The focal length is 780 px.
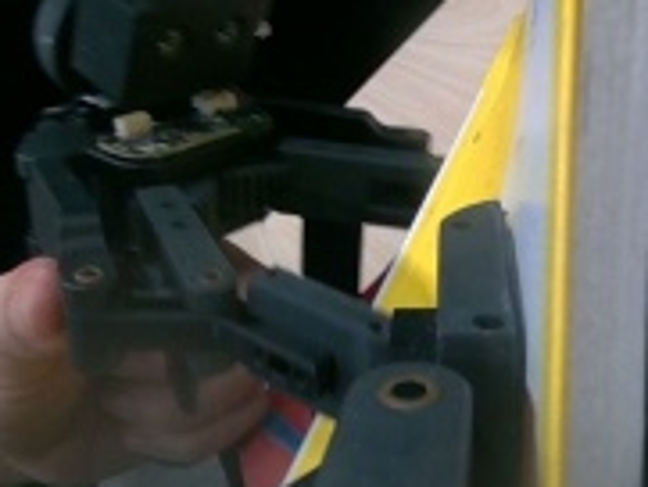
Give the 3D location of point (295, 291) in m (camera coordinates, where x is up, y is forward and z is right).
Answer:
(-0.009, 0.145, -0.005)

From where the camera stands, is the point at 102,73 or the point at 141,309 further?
the point at 102,73

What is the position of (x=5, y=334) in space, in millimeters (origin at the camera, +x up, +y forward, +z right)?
(-22, 204, -75)

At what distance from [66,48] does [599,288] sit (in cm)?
17.6

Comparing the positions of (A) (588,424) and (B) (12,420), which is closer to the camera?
(A) (588,424)

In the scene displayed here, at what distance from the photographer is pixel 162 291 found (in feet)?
0.536

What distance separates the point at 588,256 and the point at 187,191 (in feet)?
0.504

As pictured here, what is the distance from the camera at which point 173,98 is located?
0.719ft

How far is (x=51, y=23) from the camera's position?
0.204 metres

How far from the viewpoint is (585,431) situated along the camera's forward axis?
65mm

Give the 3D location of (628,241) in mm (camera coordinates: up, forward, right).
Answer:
(0, 64, 26)

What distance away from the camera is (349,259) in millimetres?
229

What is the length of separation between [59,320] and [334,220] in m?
0.072

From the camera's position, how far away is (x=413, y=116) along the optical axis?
17.24 inches

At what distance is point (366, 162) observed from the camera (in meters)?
0.209

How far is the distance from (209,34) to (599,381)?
0.175 meters

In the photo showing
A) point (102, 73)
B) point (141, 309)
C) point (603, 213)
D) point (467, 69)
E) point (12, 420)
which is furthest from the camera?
point (467, 69)

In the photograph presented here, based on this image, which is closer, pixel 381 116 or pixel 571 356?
pixel 571 356

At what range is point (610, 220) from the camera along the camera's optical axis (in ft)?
0.210

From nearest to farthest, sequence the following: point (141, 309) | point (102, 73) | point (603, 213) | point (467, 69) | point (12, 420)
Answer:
1. point (603, 213)
2. point (141, 309)
3. point (102, 73)
4. point (12, 420)
5. point (467, 69)

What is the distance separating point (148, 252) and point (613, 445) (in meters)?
0.136

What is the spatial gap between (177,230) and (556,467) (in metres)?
0.123

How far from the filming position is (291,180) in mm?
217
